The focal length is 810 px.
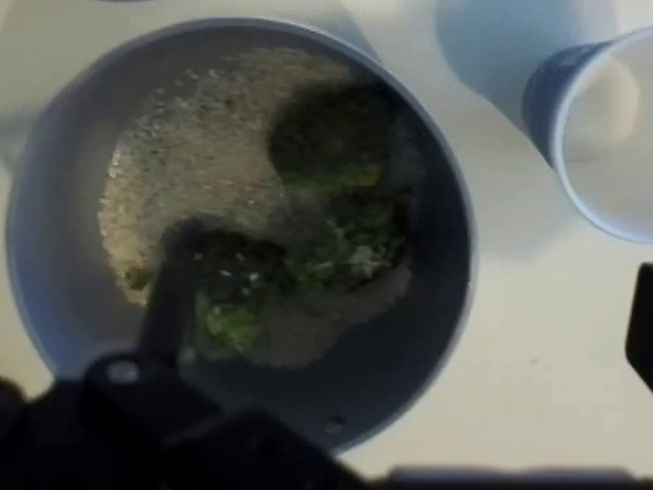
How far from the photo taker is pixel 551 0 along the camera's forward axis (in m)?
0.427

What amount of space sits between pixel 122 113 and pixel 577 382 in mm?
304

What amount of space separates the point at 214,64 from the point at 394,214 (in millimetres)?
120

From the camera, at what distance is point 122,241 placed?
0.434m

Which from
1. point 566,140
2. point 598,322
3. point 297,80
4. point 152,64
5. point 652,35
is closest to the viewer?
point 652,35

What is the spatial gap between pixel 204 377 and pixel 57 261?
0.106m

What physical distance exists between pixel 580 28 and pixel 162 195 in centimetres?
23.8

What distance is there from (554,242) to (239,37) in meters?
0.212

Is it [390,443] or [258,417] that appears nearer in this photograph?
[258,417]

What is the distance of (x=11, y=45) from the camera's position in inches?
16.77

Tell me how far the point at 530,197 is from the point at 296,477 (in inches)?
15.42

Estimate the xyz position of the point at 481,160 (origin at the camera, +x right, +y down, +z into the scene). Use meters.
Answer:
(0.085, -0.047, 0.452)

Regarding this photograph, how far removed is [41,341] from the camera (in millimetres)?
346

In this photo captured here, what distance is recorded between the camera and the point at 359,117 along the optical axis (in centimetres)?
40.0

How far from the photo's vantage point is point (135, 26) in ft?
1.396

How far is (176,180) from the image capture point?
16.69 inches

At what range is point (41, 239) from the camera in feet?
1.182

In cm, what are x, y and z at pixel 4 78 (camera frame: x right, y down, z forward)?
(-17.8, -9.2, 43.1)

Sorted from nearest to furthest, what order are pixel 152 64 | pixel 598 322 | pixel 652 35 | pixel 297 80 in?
pixel 652 35 < pixel 152 64 < pixel 297 80 < pixel 598 322

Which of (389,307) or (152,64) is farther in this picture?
(389,307)

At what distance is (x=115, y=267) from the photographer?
0.435 m

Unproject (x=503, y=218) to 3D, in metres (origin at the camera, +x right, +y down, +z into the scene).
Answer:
(0.098, -0.015, 0.462)

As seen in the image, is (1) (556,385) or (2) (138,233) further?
(1) (556,385)
